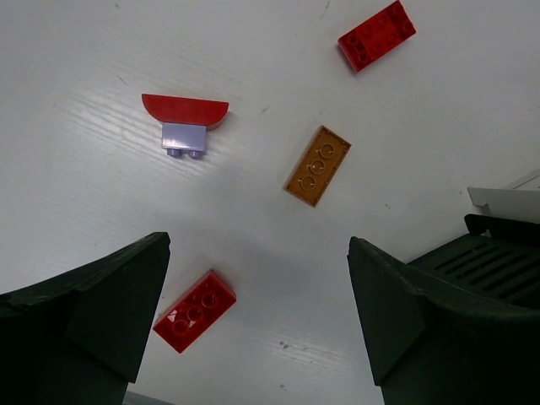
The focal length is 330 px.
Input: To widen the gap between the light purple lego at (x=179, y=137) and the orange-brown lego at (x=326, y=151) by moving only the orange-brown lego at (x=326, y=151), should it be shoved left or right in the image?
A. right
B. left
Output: A.
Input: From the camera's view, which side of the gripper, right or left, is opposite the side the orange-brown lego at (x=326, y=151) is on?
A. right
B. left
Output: B.
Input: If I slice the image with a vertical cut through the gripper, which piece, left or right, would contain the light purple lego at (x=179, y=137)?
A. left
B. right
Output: A.
